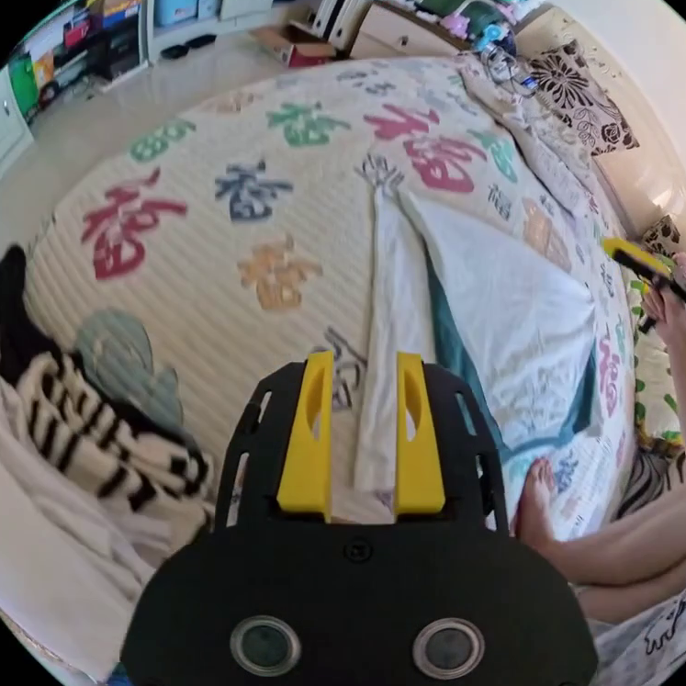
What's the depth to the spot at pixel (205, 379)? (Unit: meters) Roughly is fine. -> I'd say 0.18 m.
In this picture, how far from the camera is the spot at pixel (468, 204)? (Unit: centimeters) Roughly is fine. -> Looks like 30 cm.
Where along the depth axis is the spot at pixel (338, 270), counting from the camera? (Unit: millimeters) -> It's roughly 223 mm from the lens.
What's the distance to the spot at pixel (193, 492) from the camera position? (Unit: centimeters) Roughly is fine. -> I'd estimate 15 cm.
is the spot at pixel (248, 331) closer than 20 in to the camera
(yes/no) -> yes
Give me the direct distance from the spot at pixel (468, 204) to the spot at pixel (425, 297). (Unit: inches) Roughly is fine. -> About 7 in apart.
